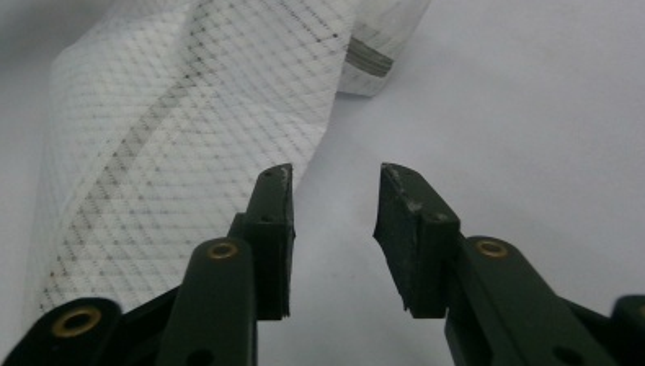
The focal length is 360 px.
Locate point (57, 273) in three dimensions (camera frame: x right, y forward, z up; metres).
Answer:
(-0.128, 0.168, -0.044)

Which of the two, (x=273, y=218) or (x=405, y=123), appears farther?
(x=405, y=123)

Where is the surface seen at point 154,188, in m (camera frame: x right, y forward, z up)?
(-0.086, 0.180, -0.003)

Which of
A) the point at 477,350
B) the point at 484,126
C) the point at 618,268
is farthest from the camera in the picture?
the point at 484,126

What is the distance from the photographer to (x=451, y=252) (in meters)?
0.075

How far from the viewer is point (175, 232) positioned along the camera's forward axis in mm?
170

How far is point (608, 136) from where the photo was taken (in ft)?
0.499

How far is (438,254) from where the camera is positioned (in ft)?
0.246

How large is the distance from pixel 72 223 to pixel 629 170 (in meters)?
0.254

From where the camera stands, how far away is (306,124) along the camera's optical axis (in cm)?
18.1

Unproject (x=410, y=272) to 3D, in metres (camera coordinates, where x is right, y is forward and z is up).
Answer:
(0.019, 0.078, -0.019)

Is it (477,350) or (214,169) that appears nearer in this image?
(477,350)

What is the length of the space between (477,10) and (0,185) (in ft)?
0.959

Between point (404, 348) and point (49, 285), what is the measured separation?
165 millimetres

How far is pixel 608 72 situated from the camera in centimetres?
16.4

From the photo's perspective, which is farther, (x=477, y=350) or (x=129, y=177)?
(x=129, y=177)

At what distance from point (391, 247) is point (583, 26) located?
0.548 feet

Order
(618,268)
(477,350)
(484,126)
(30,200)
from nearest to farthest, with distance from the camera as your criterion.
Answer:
(477,350)
(618,268)
(484,126)
(30,200)

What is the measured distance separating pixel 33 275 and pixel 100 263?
0.038 m

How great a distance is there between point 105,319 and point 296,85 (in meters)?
0.141

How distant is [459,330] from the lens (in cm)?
6.9

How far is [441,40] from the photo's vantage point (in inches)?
7.41

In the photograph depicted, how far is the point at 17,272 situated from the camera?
0.182 m
